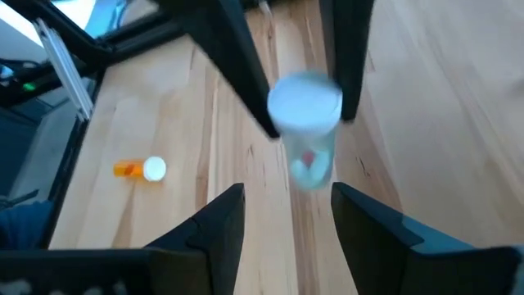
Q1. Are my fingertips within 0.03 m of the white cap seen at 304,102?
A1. No.

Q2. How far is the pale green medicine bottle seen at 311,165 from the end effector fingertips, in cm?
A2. 1.9 cm.

